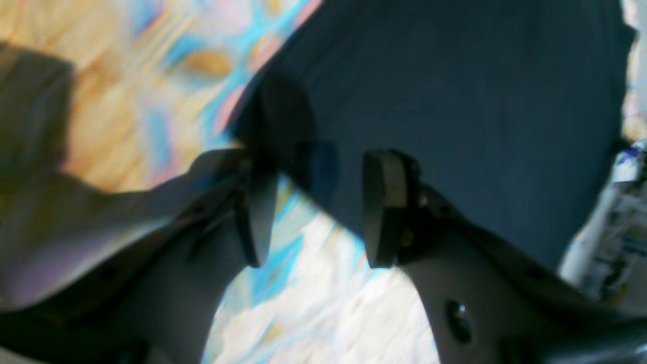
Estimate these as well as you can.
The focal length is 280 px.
does point (53, 143) sit further than 0.054 m away from the lens
Answer:
Yes.
How far does the camera sit from point (72, 89) in metres?
Answer:
Roughly 0.072 m.
Length of the straight line joining point (72, 89) and point (259, 86) in metres?
Answer:
Roughly 0.052 m.
